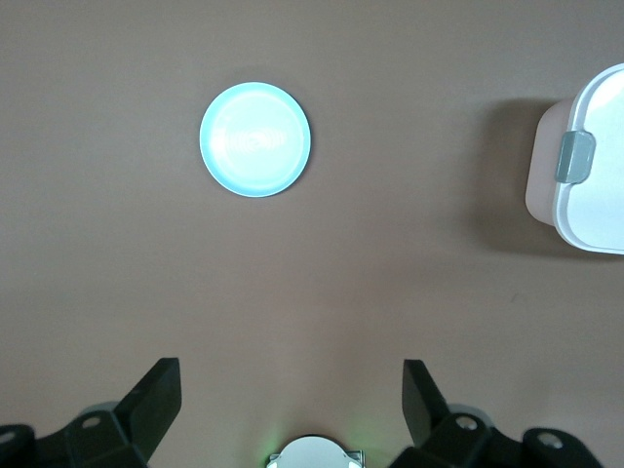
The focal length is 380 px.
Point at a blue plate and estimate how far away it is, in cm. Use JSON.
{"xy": [254, 131], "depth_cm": 63.1}
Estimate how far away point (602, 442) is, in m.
0.719
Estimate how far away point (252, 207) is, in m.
0.663
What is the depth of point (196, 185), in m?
0.660
